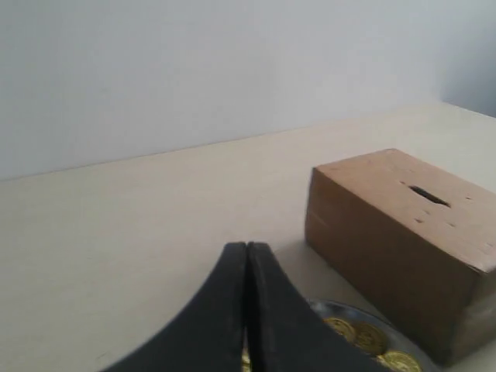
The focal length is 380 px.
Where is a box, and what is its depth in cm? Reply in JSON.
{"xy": [405, 229], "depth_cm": 32.8}
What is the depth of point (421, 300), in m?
0.329
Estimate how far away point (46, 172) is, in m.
0.625
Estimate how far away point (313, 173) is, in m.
0.426
